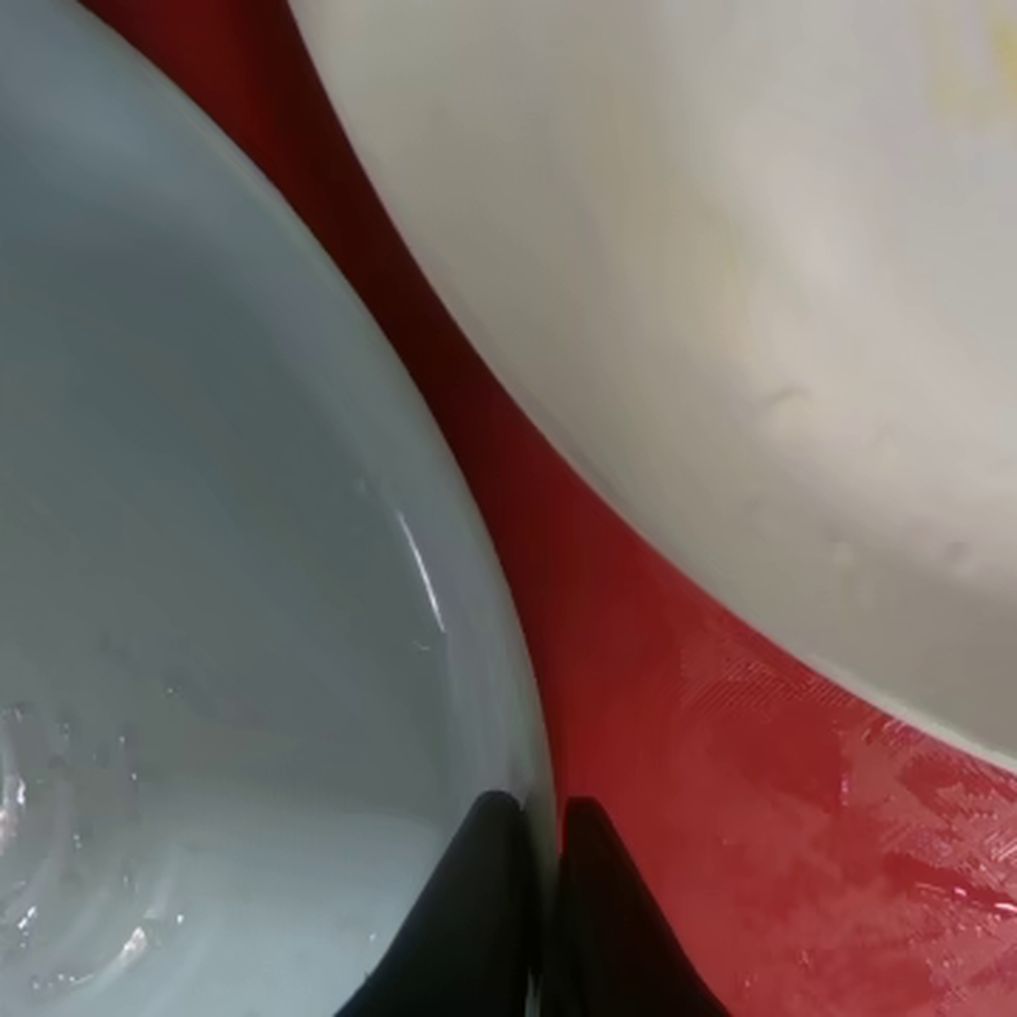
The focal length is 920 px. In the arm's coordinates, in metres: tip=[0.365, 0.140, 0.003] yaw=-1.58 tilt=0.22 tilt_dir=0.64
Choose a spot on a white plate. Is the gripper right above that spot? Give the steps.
White plate: pixel (913, 340)
Where the gripper would land: (548, 788)
Error right in the image ≈ 0.034 m
Error up in the image ≈ 0.051 m
Image right, in the arm's axes = (cos(yaw), sin(yaw)) = (cos(-1.58), sin(-1.58)) = (-0.009, -1.000)
Image up, in the arm's axes = (-sin(yaw), cos(yaw)) = (1.000, -0.009)
Move = error right · image right + error up · image up = 0.034 · (-0.009, -1.000) + 0.051 · (1.000, -0.009) = (0.051, -0.034) m
Target = tip + move = (0.365, 0.140) + (0.051, -0.034) = (0.416, 0.106) m
Distance to move = √(0.051² + (-0.034)²) = 0.061 m
Lined up (within 0.02 m)? 0.061 ≥ 0.02, so no
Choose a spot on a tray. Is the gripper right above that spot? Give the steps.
Tray: pixel (772, 764)
Where the gripper would land: (548, 788)
Error right in the image ≈ 0.025 m
Error up in the image ≈ 0.005 m
Image right, in the arm's axes = (cos(yaw), sin(yaw)) = (cos(-1.58), sin(-1.58)) = (-0.009, -1.000)
Image up, in the arm's axes = (-sin(yaw), cos(yaw)) = (1.000, -0.009)
Move = error right · image right + error up · image up = 0.025 · (-0.009, -1.000) + 0.005 · (1.000, -0.009) = (0.005, -0.025) m
Target = tip + move = (0.365, 0.140) + (0.005, -0.025) = (0.370, 0.115) m
Distance to move = √(0.005² + (-0.025)²) = 0.025 m
Lined up (within 0.02 m)? 0.025 ≥ 0.02, so no
